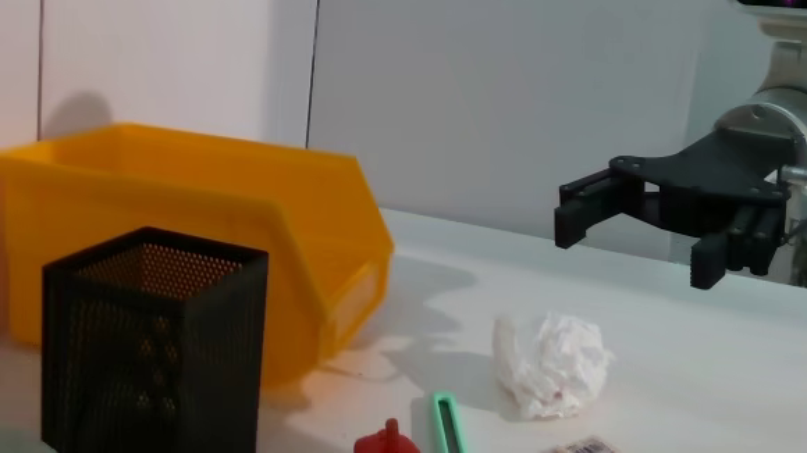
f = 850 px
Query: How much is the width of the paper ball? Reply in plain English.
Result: The paper ball is approximately 7.1 cm in width.
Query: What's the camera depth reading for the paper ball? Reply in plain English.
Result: Seen from the camera, the paper ball lies at a depth of 51.1 cm.
